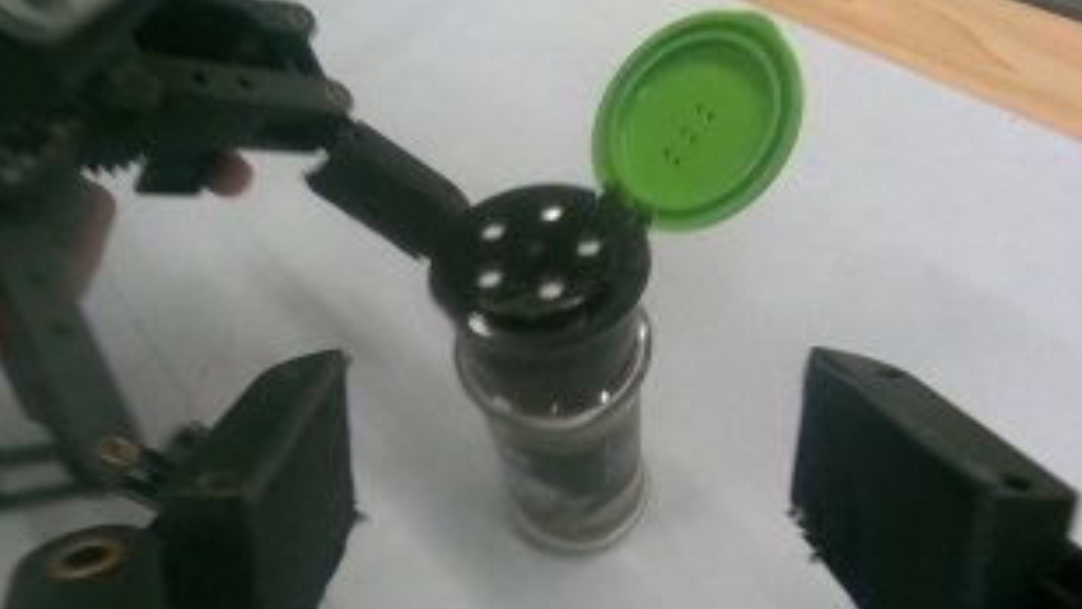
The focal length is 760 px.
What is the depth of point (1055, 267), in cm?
24.4
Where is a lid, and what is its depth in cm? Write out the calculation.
Position in the image: (698, 113)
Endpoints: (634, 204), (773, 25)
Size in pixels = sqrt((773 - 634)**2 + (204 - 25)**2) = 227 px
Physical size ~ 3.8 cm
Depth = focal length * physical size / size in pixels = 760 * 3.8 / 227 = 12.7 cm
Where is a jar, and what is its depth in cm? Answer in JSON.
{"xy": [562, 421], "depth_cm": 15.3}
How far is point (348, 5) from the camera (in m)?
0.39
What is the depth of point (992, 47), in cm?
33.5
